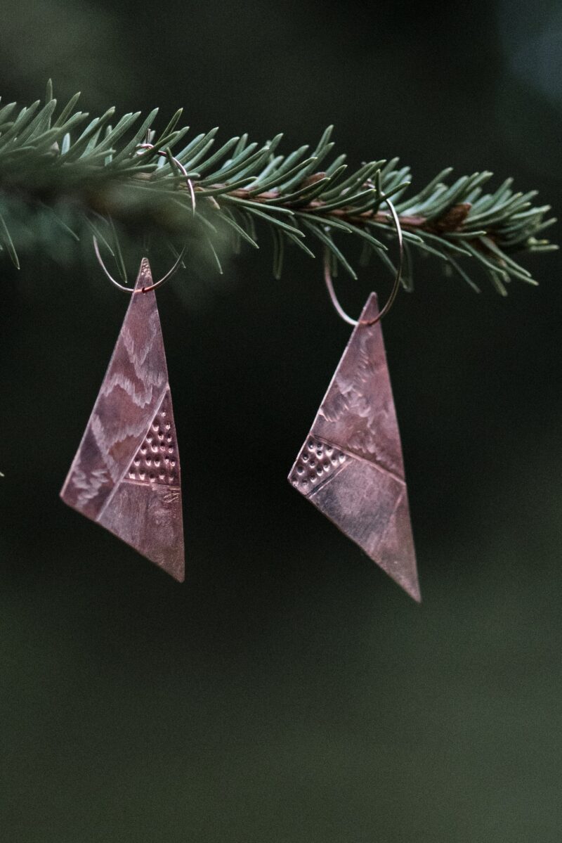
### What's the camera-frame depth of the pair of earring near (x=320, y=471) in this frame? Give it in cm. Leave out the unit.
19.4

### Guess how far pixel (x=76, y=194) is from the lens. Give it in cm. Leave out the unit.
18.1

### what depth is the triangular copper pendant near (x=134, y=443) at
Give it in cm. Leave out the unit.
18.0

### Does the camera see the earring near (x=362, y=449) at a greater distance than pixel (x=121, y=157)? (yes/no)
Yes.

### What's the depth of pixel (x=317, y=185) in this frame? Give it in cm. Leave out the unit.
18.7

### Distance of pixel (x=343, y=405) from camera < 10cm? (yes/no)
No.

